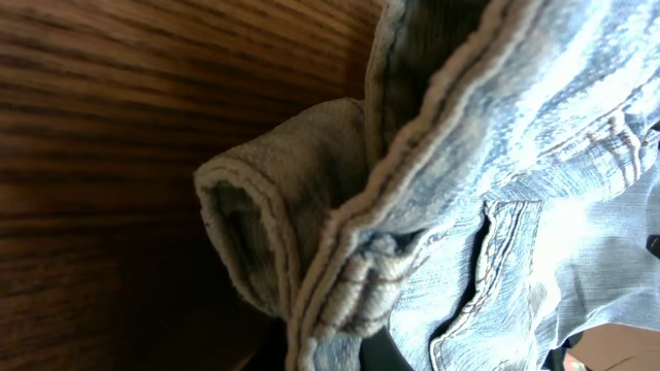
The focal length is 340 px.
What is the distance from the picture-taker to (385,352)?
0.06m

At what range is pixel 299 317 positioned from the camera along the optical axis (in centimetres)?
6.5

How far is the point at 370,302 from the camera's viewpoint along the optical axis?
6.7 centimetres

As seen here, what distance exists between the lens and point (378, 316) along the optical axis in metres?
0.07
